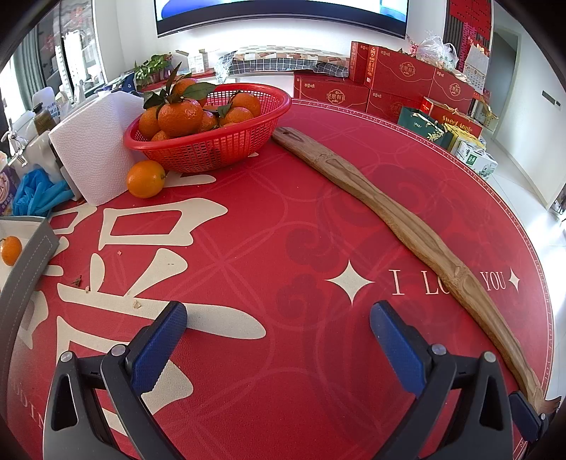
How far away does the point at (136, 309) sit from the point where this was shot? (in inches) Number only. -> 4.5
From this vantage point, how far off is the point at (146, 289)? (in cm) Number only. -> 12.3
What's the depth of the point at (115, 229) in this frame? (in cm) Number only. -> 15.3
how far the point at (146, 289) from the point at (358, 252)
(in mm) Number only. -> 146
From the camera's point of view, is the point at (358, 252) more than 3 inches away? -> yes
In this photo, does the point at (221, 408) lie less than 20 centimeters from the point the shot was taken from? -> yes
